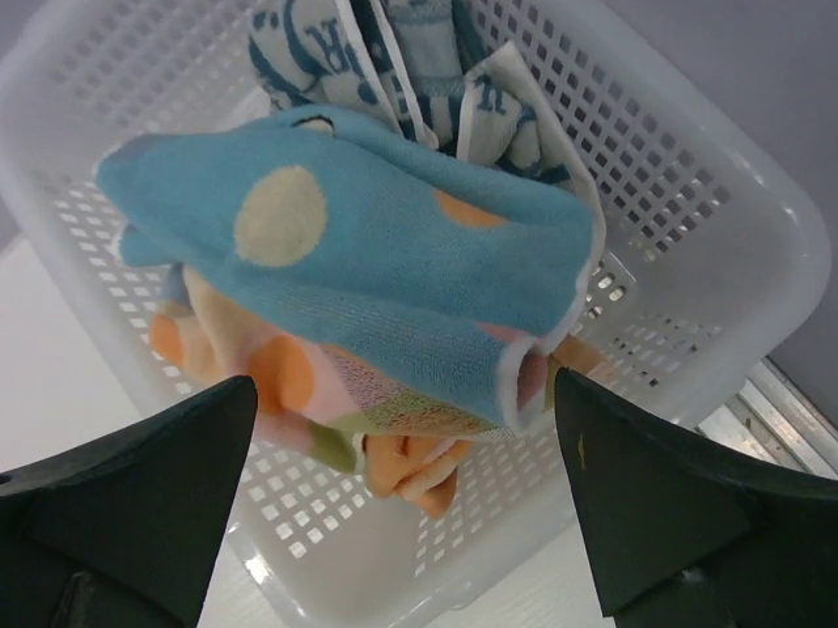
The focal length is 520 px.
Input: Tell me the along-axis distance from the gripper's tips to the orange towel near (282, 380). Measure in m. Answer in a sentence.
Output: The approach-axis offset between the TCP and the orange towel near (282, 380) is 0.046 m.
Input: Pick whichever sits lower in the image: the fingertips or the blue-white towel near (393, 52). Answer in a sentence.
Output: In the image, the fingertips appear lower than the blue-white towel near (393, 52).
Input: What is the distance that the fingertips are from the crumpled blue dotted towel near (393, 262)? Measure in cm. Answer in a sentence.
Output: The separation between the fingertips and the crumpled blue dotted towel near (393, 262) measures 5.6 cm.
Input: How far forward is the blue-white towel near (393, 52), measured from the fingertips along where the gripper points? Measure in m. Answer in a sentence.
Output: Depth-wise, along the approach, the blue-white towel near (393, 52) lies in front of the fingers by 0.184 m.
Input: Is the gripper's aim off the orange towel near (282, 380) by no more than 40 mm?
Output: no
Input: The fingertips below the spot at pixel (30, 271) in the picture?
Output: Yes.
